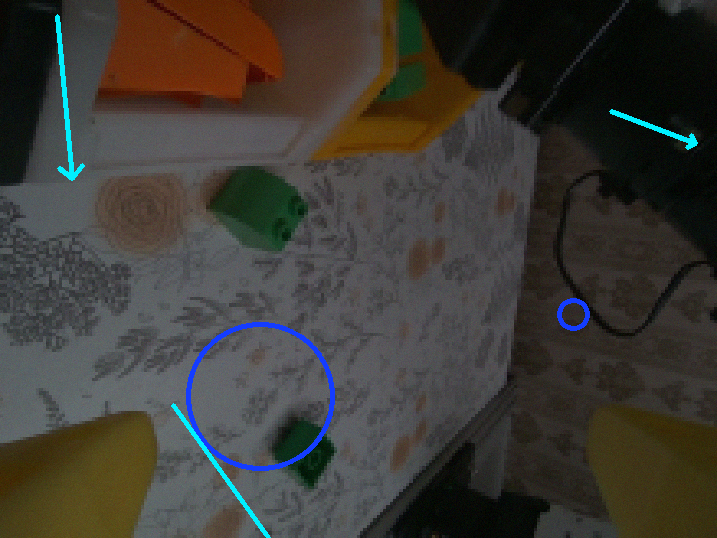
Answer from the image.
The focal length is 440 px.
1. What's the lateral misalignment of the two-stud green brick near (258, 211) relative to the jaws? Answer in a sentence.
It's 0.054 m to the left.
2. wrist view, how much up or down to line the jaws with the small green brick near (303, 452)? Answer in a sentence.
I'd say 0.156 m down.
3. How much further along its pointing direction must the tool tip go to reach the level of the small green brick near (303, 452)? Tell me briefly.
Approx. 0.131 m.
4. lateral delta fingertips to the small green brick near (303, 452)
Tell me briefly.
Estimate: 0.040 m to the left.
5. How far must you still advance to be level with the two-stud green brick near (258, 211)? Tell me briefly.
0.137 m forward.
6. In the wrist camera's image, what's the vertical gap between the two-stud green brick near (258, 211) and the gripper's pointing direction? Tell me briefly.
0.004 m up.
